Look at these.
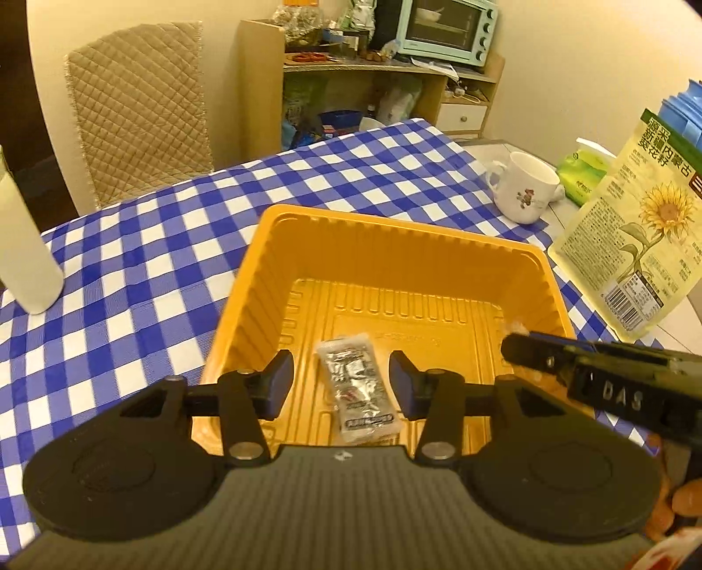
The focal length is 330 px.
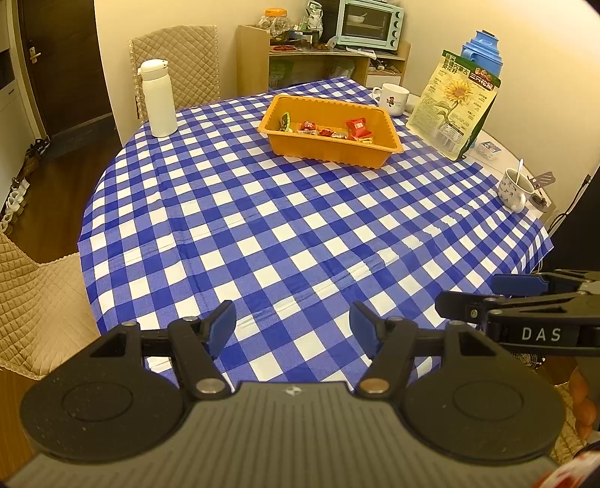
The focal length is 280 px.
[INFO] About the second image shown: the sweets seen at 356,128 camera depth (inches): 23.9
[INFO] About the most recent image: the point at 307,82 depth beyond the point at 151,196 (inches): 45.4
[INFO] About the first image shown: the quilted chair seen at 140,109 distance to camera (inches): 29.3
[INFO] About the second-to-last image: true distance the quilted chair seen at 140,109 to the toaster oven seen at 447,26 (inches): 42.1
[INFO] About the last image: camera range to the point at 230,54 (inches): 50.7
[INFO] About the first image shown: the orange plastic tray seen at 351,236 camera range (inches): 11.4
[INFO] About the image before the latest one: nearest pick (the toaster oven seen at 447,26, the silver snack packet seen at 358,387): silver snack packet
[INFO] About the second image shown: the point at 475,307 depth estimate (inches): 5.5
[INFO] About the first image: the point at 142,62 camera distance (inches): 25.8
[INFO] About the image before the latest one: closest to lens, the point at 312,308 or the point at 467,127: point at 312,308
